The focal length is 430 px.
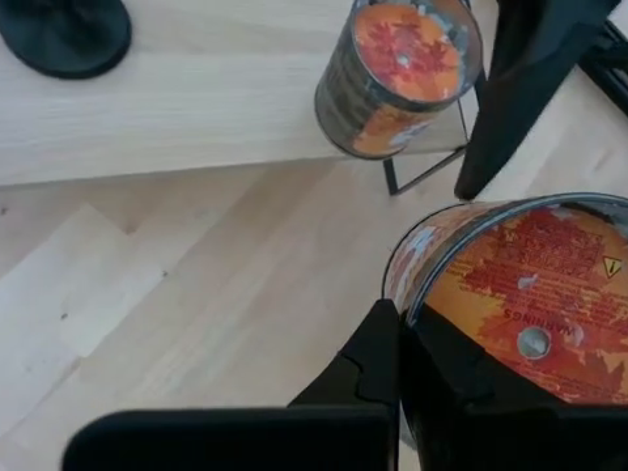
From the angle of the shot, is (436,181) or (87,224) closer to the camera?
(87,224)

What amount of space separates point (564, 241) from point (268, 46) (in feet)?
0.81

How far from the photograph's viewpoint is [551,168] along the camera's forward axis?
517 millimetres

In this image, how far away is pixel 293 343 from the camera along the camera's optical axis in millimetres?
409

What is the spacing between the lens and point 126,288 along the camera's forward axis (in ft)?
1.27

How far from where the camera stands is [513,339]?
0.12 metres

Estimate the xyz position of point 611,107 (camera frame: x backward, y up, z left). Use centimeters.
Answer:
(-55.9, 18.0, -42.0)

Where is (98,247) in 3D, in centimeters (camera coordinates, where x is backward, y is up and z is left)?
(-38.8, -1.1, 18.8)

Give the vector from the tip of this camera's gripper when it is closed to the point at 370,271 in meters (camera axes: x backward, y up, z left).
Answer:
(-0.331, -0.017, -0.040)

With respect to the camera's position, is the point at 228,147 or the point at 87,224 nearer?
the point at 228,147

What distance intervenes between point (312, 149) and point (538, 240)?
0.643 feet

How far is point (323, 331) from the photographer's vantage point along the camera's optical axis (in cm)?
41.7

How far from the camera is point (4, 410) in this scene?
0.35 metres

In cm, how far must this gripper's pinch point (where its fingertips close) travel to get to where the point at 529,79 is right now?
7.3

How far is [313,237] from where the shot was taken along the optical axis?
0.43 meters

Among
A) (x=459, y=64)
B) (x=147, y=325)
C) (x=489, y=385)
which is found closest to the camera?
(x=489, y=385)

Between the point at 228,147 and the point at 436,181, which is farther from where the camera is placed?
the point at 436,181

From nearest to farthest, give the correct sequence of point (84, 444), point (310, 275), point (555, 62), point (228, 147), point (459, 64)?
point (84, 444) < point (555, 62) < point (459, 64) < point (228, 147) < point (310, 275)

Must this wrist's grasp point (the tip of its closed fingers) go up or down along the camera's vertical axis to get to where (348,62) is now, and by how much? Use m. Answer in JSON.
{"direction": "up", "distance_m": 0.111}

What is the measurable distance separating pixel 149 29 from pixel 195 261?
0.651ft

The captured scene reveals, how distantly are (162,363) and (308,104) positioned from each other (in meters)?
0.26

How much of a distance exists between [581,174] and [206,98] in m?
0.49

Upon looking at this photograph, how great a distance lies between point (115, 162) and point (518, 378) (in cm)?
25.9

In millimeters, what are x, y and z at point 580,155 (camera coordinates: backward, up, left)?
(-531, 107, -354)

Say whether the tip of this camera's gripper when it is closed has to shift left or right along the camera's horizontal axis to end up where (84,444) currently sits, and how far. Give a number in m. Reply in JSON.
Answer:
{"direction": "left", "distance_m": 0.040}

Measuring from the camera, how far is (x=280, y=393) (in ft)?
1.30

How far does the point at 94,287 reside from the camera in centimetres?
38.2
